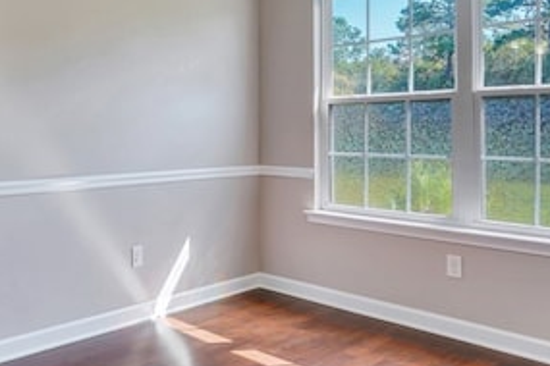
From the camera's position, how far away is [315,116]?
4000mm

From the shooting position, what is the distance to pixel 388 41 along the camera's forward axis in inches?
147

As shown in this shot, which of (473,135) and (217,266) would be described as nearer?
(473,135)

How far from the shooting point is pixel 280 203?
4.25 m

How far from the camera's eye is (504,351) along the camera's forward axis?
3382 millimetres

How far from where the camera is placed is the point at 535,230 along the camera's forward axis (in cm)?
331

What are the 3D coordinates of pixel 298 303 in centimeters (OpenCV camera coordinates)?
(12, 82, 405)

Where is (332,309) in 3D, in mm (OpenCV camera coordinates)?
(338, 826, 3953)

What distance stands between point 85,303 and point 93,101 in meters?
1.19

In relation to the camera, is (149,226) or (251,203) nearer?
(149,226)

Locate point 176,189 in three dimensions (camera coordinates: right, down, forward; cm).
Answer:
(-68, 4, 368)

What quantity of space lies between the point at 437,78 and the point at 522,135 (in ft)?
1.84

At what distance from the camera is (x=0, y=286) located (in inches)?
106

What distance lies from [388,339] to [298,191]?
1174 millimetres

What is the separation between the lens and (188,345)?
10.4ft

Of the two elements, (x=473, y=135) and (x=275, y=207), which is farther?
(x=275, y=207)

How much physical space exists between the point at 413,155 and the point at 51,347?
245cm

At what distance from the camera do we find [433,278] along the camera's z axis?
11.8ft

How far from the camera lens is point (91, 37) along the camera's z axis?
3018 millimetres

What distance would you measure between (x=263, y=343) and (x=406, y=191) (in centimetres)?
130

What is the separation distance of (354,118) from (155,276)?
1.70m
